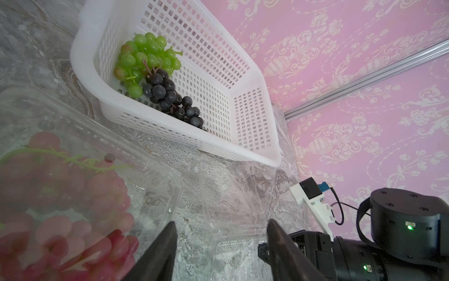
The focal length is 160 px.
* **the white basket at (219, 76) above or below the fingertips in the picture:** Above.
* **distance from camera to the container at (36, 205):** 12.4 cm.
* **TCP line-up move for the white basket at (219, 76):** Left 1.0 cm, up 3.6 cm.
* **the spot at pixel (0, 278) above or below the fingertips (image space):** Below.
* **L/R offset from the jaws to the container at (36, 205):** Left 14.7 cm.
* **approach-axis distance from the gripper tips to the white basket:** 37.7 cm.
